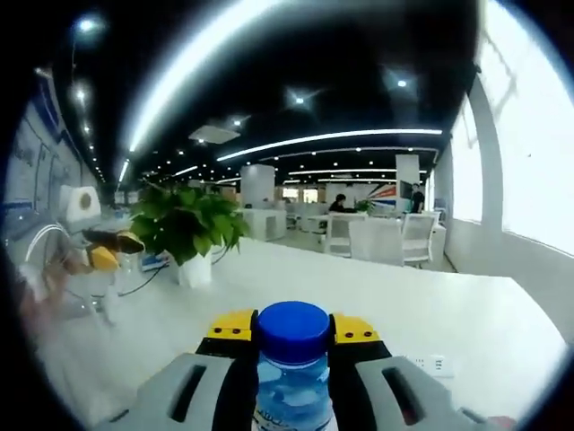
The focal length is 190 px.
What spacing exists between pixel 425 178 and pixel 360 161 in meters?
2.134

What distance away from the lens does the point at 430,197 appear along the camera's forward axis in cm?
442.0

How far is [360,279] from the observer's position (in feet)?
2.028

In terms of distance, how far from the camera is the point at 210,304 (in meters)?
0.420

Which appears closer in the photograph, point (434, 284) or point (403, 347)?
point (403, 347)

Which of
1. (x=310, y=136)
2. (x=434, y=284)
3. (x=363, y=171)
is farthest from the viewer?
(x=363, y=171)

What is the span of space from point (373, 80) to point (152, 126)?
4.176m

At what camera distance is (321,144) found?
4.551 metres

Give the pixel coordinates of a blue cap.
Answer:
[293, 327]

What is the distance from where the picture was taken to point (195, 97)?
90.75 inches

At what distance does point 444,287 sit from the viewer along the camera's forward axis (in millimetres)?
471

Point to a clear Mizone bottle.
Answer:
(293, 387)

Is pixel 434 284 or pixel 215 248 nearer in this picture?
pixel 434 284

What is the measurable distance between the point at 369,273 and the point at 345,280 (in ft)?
0.419

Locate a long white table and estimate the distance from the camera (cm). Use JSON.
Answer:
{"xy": [431, 304], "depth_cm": 39.0}

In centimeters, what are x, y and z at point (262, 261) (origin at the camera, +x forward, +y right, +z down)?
(80.8, -14.3, 17.9)

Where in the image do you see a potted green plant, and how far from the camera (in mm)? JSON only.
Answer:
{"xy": [186, 226], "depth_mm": 420}

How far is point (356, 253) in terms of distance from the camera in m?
1.138

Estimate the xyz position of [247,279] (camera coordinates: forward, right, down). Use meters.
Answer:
(0.603, -0.158, 0.198)

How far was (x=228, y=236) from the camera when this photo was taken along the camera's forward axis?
0.489 metres

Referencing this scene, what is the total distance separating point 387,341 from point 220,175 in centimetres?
576.6

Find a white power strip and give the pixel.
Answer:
(433, 363)
